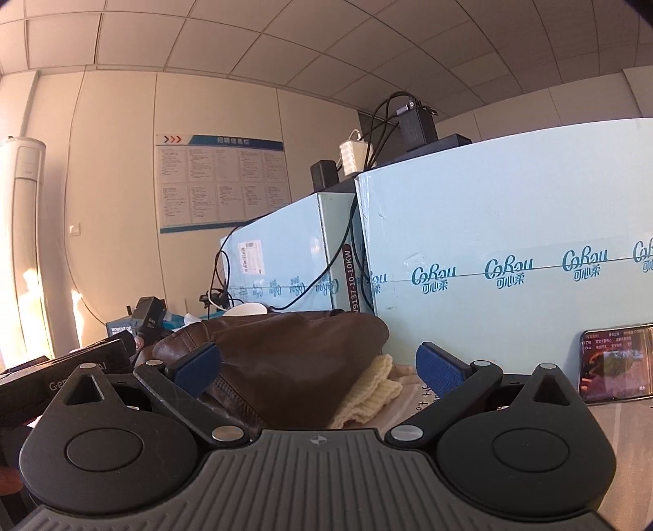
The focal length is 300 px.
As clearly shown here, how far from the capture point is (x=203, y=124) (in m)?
2.171

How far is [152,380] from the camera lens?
7.6 centimetres

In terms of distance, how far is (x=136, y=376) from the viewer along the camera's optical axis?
0.078 metres

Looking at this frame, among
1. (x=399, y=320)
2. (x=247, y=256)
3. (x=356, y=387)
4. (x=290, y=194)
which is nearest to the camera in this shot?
(x=356, y=387)

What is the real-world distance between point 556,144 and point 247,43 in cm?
247.4

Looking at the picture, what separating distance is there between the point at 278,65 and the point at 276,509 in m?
2.930

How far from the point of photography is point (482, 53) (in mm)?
2069

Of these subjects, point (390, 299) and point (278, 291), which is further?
point (278, 291)

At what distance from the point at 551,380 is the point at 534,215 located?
243mm

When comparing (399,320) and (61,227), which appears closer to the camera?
(399,320)

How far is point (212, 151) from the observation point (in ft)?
7.283

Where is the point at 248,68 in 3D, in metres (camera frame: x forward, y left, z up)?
(2.213, 0.595, 1.795)

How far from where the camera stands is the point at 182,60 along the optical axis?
6.106ft

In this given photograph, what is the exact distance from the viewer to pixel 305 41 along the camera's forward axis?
6.407 ft

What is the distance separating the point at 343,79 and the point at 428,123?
9.291 feet

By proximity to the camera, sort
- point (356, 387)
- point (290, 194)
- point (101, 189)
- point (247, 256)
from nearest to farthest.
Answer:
point (356, 387) → point (247, 256) → point (101, 189) → point (290, 194)

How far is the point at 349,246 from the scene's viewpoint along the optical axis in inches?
18.19

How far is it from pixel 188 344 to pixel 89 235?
1975mm

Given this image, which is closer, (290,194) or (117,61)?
(117,61)

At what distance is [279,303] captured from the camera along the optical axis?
58.7cm

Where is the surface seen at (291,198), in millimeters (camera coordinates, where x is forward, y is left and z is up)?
(2667, 222, 650)

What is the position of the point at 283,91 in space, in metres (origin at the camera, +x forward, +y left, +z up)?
(2.686, 0.325, 1.816)

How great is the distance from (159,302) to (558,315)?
2.215 ft
